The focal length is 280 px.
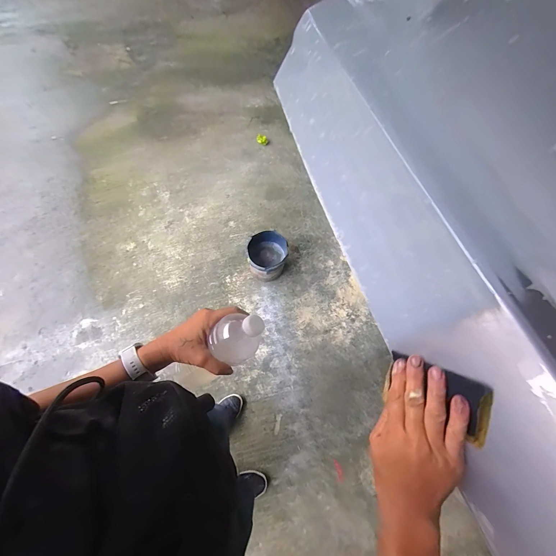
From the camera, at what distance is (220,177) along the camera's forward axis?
2.002 metres

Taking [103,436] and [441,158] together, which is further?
[441,158]

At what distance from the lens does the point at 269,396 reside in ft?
4.606

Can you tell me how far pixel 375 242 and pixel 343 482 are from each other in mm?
1338

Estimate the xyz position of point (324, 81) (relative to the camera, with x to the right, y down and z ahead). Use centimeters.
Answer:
(8.0, -34.1, 48.1)

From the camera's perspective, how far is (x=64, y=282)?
5.362ft

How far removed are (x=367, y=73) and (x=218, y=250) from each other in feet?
4.622

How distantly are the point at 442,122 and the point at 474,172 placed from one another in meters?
0.080

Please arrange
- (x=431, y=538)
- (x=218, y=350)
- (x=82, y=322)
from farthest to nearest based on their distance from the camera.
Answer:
(x=82, y=322) > (x=218, y=350) > (x=431, y=538)

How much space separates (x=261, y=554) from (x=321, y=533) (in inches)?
10.50

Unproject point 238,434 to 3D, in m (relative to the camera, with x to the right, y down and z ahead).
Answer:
(-0.188, 0.752, 1.329)

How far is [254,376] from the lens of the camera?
4.719 ft

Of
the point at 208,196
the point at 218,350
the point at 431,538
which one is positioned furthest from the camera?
the point at 208,196

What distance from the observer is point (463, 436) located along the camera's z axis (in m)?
0.298

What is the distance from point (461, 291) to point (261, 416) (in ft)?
4.221

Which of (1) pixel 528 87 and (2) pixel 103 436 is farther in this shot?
(1) pixel 528 87

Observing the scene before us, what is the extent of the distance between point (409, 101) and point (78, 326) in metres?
1.807

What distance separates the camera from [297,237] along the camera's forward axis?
1.801m

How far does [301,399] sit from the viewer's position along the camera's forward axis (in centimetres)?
140.8

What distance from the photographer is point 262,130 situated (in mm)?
2112

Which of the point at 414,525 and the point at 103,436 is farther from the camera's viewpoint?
the point at 414,525

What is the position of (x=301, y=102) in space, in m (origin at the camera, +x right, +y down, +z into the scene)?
(0.045, -0.341, 0.538)

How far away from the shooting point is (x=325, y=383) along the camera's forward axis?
1.426 m
